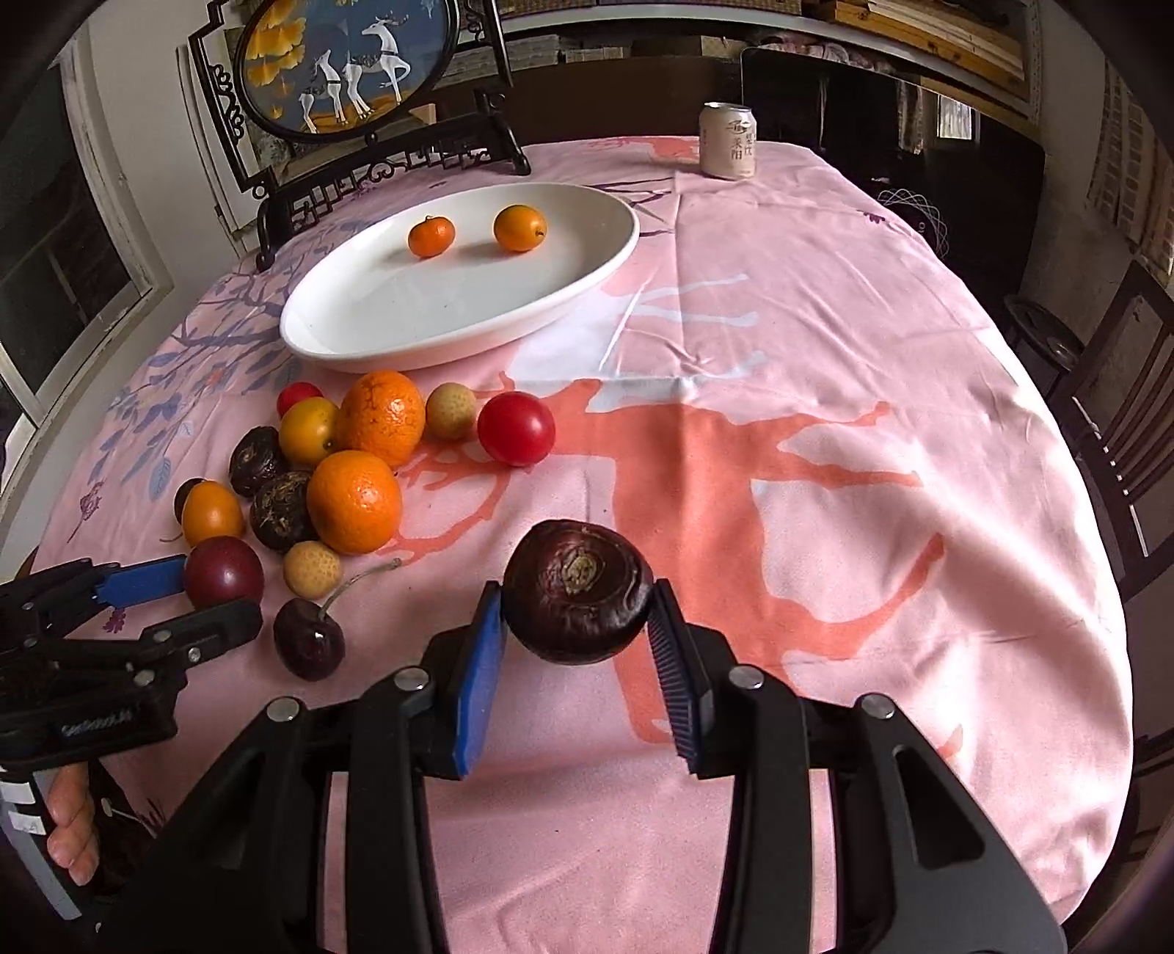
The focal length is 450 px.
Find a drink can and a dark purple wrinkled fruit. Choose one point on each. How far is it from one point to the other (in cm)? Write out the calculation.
Drink can: at (727, 124), depth ≈ 35.0 cm
Dark purple wrinkled fruit: at (577, 588), depth ≈ 11.2 cm
Difference across the image ≈ 43.2 cm
Depth difference = 35.0 − 11.2 = 23.8 cm
Straight-line distance = √(difference across the image² + depth difference²) = √(43.2² + 23.8²) = 49.3 cm
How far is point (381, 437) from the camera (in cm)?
17.5
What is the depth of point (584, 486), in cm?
17.9
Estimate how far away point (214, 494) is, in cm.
16.6
